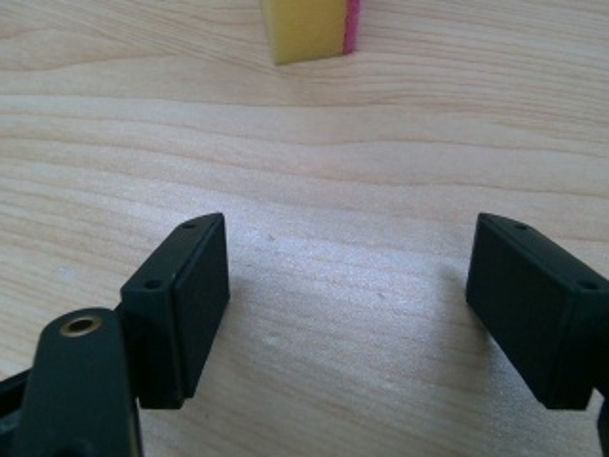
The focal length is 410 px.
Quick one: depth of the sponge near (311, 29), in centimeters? Looks like 13.8 centimeters.
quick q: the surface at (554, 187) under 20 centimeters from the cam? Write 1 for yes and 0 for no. 1
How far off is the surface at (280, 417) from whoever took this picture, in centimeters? 9.4 centimeters.
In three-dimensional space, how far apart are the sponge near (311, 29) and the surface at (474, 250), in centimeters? Straight line: 9.3 centimeters.
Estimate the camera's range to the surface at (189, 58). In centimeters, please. Its depth is about 15.1 centimeters.
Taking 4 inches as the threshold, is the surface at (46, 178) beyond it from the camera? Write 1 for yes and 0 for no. 1
